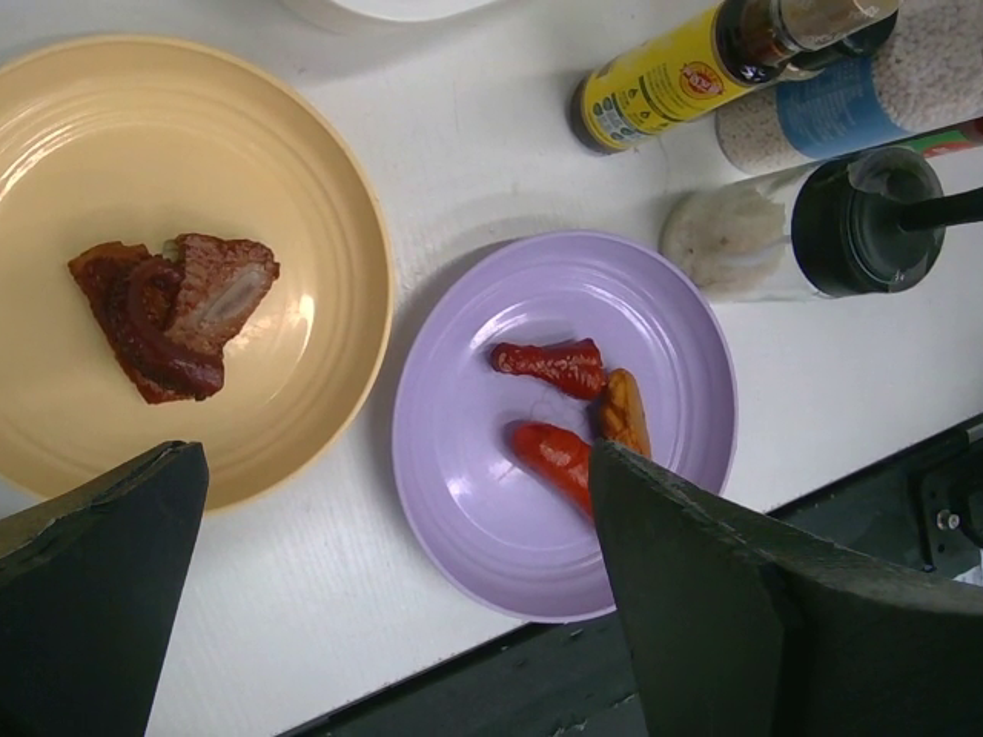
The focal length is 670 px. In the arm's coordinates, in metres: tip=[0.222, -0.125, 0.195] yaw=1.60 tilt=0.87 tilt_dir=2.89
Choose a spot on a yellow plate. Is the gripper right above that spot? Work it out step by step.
Yellow plate: at (126, 138)
Spot straight below the gripper: (285, 398)
Error right in the image ~ -0.068 m
Error up in the image ~ 0.113 m
Image right, in the arm's axes = (cos(yaw), sin(yaw)) = (cos(1.60), sin(1.60)) = (-0.029, 1.000)
Image up, in the arm's axes = (-sin(yaw), cos(yaw)) = (-1.000, -0.029)
Move = error right * image right + error up * image up = -0.068 * (-0.029, 1.000) + 0.113 * (-1.000, -0.029) = (-0.111, -0.071) m
New position = tip + move = (0.222, -0.125) + (-0.111, -0.071) = (0.111, -0.196) m
Distance to move = sqrt((-0.111)**2 + (-0.071)**2) = 0.132 m
Lined up (within 0.02 m)? 0.132 >= 0.02, so no
